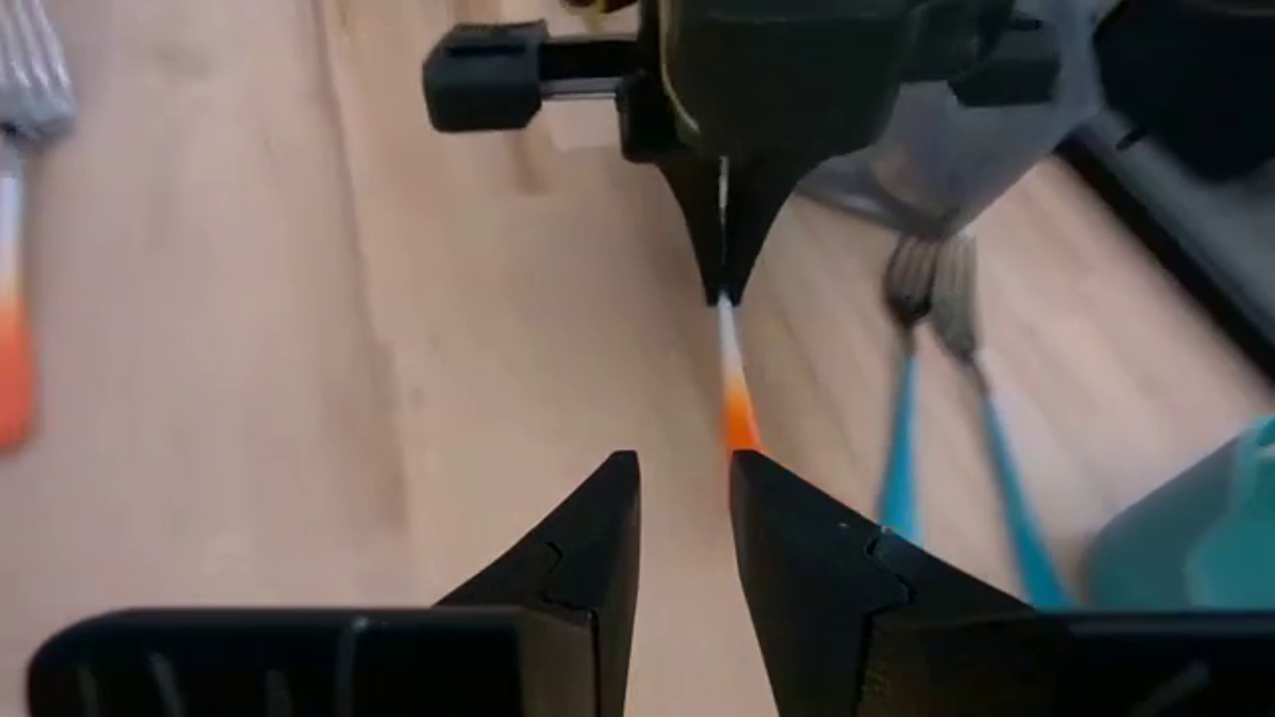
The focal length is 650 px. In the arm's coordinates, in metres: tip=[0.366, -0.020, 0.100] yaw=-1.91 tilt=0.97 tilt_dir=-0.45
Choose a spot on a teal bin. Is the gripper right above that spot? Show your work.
Teal bin: at (1184, 548)
Going straight down, the gripper lands at: (609, 620)
Offset right in the picture ≈ 0.162 m
Offset up in the picture ≈ 0.015 m
Picture right, in the arm's axes = (cos(yaw), sin(yaw)) = (cos(-1.91), sin(-1.91)) = (-0.333, -0.943)
Picture up, in the arm's axes = (-sin(yaw), cos(yaw)) = (0.943, -0.333)
Move = offset right × picture right + offset up × picture up = 0.162 × (-0.333, -0.943) + 0.015 × (0.943, -0.333) = (-0.040, -0.158) m
Goal = tip + move = (0.366, -0.020) + (-0.040, -0.158) = (0.326, -0.178) m
Distance to move = √((-0.040)² + (-0.158)²) = 0.163 m
Lined up (within 0.02 m)? 0.163 ≥ 0.02, so no
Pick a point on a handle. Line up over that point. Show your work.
Handle: at (905, 490)
Going straight down, the gripper lands at: (609, 620)
Offset right in the picture ≈ 0.110 m
Offset up in the picture ≈ 0.050 m
Picture right, in the arm's axes = (cos(yaw), sin(yaw)) = (cos(-1.91), sin(-1.91)) = (-0.333, -0.943)
Picture up, in the arm's axes = (-sin(yaw), cos(yaw)) = (0.943, -0.333)
Move = offset right × picture right + offset up × picture up = 0.110 × (-0.333, -0.943) + 0.050 × (0.943, -0.333) = (0.011, -0.120) m
Goal = tip + move = (0.366, -0.020) + (0.011, -0.120) = (0.377, -0.140) m
Distance to move = √(0.011² + (-0.120)²) = 0.121 m
Lined up before the move (within 0.02 m)? 0.121 ≥ 0.02, so no
